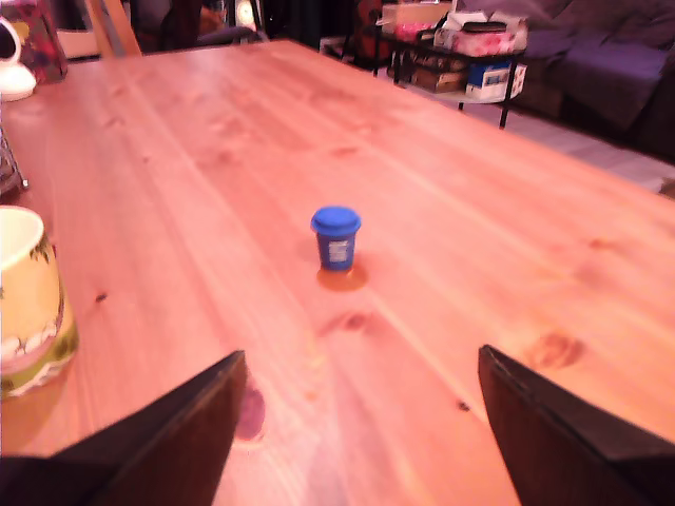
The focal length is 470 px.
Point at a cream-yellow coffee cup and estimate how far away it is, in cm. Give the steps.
Location: (29, 304)
Opposite edges: (37, 214), (41, 386)
Span in the image = √((41 - 37)² + (386 - 214)²) = 172 px
Real span ≈ 9.6 cm
Distance from the camera = focal length × real span / span in the image = 470 × 9.6 / 172 = 26.2 cm
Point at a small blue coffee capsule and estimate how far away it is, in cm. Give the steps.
Location: (335, 237)
Opposite edges: (336, 206), (336, 271)
Span in the image = 271 - 206 = 65 px
Real span ≈ 4.9 cm
Distance from the camera = focal length × real span / span in the image = 470 × 4.9 / 65 = 35.4 cm
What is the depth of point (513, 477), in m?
0.11
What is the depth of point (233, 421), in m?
0.12
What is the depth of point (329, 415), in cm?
25.0
